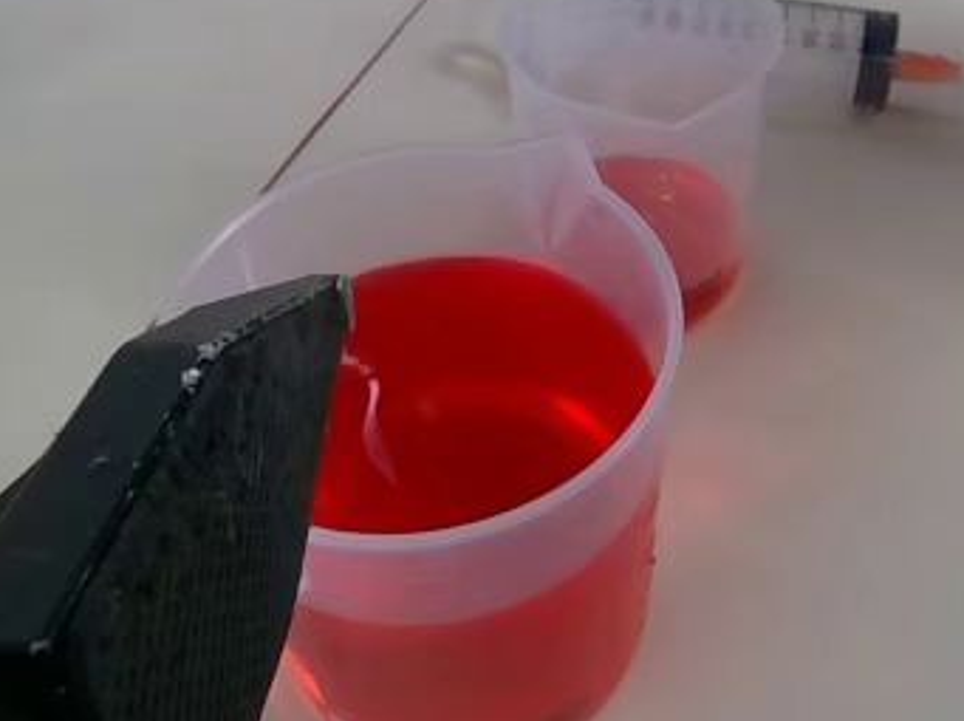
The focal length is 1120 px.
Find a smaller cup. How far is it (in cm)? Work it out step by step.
Position in the image: (640, 52)
Edges: (513, 107), (757, 154)
Size in pixels = sqrt((757 - 513)**2 + (154 - 107)**2) = 248 px
Actual size ~ 6.8 cm
Distance = focal length * actual size / size in pixels = 1120 * 6.8 / 248 = 30.7 cm
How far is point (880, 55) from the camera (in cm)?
37.1
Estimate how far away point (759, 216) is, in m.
0.357
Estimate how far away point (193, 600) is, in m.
0.068
